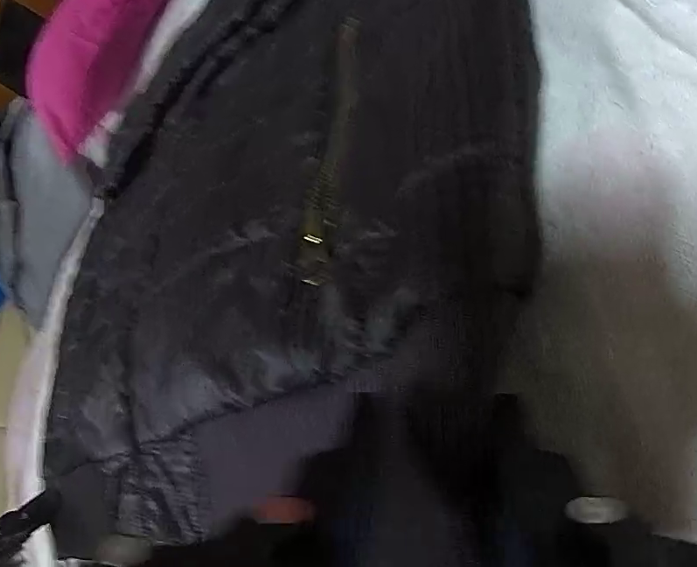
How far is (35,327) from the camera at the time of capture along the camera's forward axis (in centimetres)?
81.6

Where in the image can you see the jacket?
(290, 193)

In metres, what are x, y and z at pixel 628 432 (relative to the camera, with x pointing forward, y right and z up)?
(0.113, 0.065, -0.036)

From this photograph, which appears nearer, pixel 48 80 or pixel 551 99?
pixel 551 99

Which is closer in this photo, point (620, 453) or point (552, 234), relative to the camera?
point (620, 453)

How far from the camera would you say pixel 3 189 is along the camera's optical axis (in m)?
0.84

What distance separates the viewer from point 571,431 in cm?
12.5

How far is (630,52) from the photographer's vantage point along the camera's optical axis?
0.15 m

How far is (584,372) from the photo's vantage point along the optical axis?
0.418 feet

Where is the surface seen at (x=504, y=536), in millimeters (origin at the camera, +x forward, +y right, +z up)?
(82, 25, -43)

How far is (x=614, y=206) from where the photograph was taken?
0.448 feet

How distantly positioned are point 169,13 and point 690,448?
0.77m

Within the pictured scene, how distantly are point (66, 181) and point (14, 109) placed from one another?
27.3 centimetres

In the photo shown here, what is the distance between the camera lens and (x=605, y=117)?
0.486 feet

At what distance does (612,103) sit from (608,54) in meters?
0.02

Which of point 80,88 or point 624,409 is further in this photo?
point 80,88

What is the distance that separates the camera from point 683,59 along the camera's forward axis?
0.13 metres

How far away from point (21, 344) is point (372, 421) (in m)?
0.91
